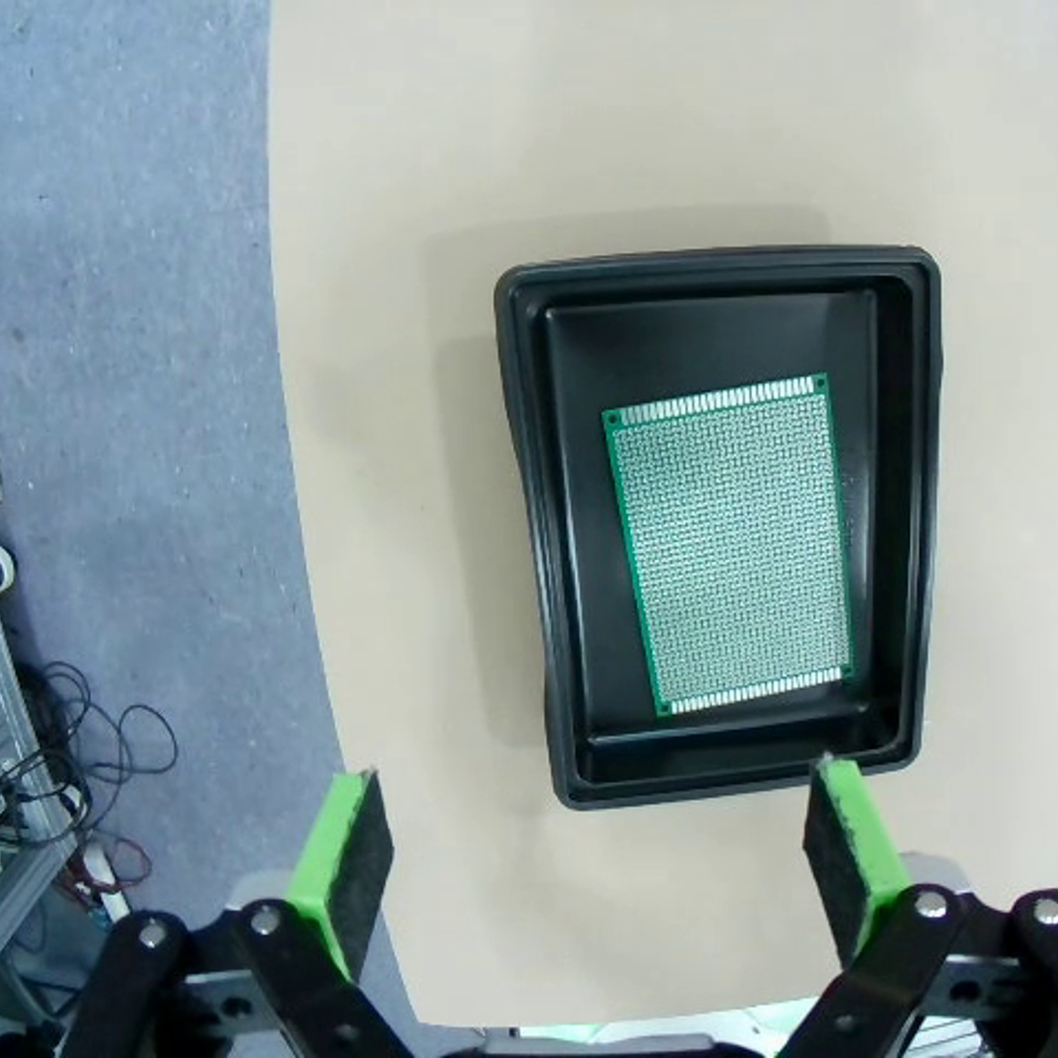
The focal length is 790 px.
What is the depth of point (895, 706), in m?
0.280
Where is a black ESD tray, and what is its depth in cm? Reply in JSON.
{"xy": [605, 331], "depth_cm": 25.7}
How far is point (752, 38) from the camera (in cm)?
23.2
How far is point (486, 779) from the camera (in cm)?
31.0
